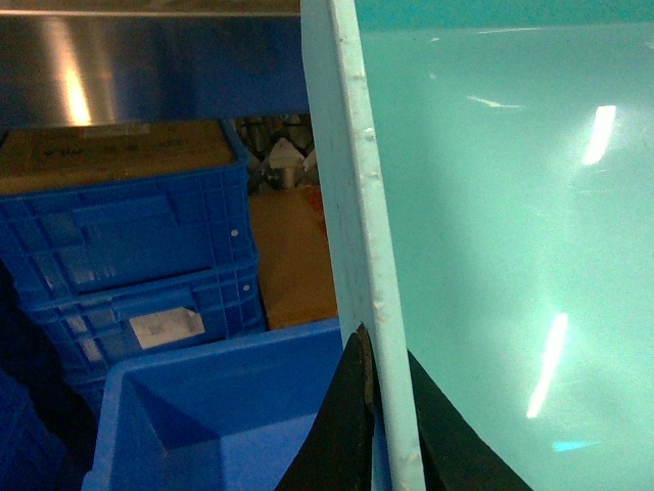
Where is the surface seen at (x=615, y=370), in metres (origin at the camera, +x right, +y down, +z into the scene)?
(0.119, 0.049, 0.174)

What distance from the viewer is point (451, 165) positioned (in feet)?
0.582

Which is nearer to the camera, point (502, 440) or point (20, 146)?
point (502, 440)

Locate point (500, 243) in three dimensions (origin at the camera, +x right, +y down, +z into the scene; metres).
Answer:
(0.070, -0.005, 0.177)

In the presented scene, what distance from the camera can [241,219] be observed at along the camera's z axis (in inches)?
23.19

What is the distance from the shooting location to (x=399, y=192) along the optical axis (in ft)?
0.560

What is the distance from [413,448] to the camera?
0.069 m

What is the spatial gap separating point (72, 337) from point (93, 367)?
0.074 m

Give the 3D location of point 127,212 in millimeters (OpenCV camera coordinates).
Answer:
(-258, -53, 506)

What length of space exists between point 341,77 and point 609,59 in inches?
7.47

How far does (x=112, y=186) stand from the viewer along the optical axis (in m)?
0.489

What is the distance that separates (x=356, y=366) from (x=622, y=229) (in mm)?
169

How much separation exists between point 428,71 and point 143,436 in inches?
18.87

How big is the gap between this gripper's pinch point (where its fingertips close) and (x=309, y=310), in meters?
0.654

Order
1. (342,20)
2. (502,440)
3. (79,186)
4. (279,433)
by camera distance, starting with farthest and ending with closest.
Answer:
(279,433) > (79,186) > (502,440) > (342,20)

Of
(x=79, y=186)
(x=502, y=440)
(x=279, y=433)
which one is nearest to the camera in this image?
(x=502, y=440)

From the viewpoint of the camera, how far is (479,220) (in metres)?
0.177

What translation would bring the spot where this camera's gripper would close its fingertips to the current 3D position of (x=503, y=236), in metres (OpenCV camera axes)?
(0.063, -0.030, 0.077)

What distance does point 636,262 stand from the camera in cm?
18.4

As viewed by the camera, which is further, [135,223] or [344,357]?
[135,223]

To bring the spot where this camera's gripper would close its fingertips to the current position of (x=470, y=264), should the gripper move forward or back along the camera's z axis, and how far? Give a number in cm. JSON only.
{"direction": "forward", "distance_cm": 7.3}

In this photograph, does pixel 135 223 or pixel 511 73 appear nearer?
pixel 511 73

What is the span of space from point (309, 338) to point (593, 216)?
36.3 cm

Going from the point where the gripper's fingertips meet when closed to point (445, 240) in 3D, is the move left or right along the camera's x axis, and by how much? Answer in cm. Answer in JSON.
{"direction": "right", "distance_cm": 3.6}

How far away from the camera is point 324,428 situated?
0.068 meters

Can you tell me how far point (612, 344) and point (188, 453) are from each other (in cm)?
52.9

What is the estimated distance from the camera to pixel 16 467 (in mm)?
584
